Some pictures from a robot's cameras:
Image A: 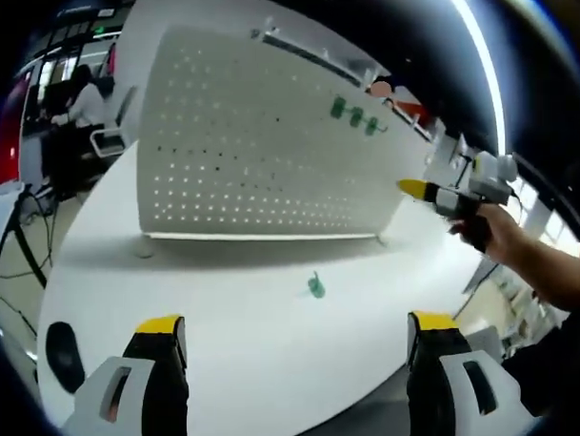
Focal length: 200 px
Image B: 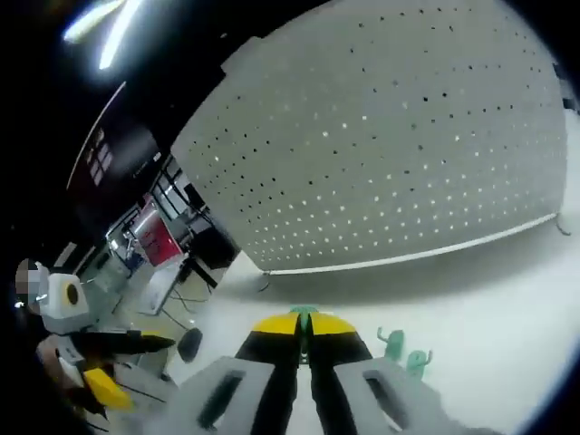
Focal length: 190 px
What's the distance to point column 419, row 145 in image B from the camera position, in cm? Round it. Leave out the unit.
18
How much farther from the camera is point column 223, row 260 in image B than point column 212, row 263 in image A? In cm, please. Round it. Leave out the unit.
220
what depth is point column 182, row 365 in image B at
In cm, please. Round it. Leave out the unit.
31
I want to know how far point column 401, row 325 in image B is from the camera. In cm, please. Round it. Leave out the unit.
21
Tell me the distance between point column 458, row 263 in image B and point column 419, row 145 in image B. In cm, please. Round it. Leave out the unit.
19
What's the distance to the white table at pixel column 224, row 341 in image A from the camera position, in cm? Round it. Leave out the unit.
23
